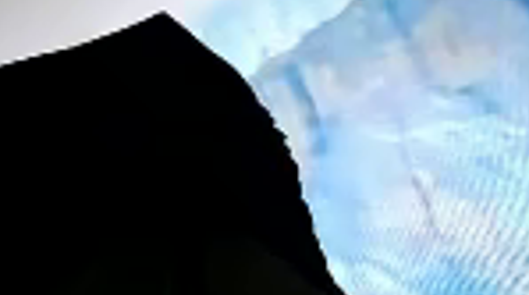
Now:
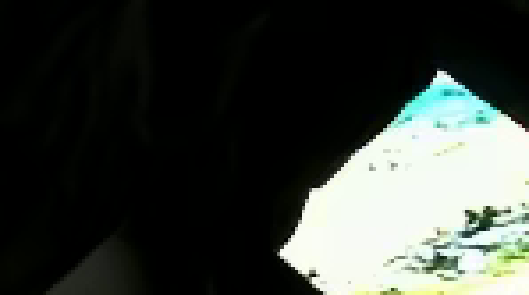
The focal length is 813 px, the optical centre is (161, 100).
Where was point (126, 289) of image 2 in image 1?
on the gripper
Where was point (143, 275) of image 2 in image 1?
on the gripper
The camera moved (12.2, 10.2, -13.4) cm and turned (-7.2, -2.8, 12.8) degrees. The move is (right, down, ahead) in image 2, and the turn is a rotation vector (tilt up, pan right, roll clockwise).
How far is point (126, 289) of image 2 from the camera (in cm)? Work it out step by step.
Match in image 1: it moves with the camera, so can't triangulate
Depth ~ 14.5 cm
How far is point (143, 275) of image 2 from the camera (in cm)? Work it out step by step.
Match in image 1: it moves with the camera, so can't triangulate
Depth ~ 15.2 cm
